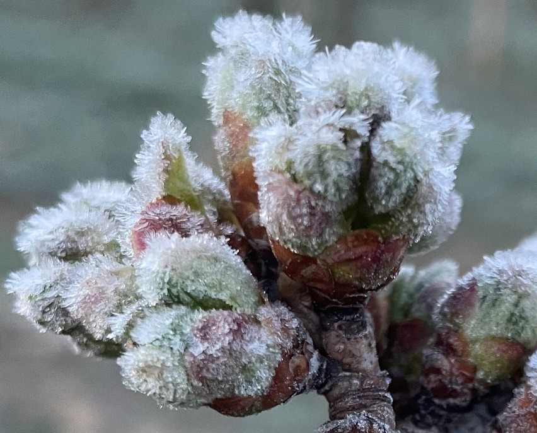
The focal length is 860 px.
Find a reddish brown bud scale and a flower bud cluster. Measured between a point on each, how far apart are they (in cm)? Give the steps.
Reddish brown bud scale: pixel (346, 266), depth: about 4.4 cm
Flower bud cluster: pixel (163, 285), depth: about 4.3 cm
Gap in the image plane: about 0.9 cm
Depth gap = 4.4 - 4.3 = 0.1 cm
Straight-line distance = sqrt(gap in the image plane^2 + depth gap^2) = sqrt(0.9^2 + 0.1^2) = 0.9 cm
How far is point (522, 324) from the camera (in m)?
0.050
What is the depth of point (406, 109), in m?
0.041
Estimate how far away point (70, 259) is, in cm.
5.0
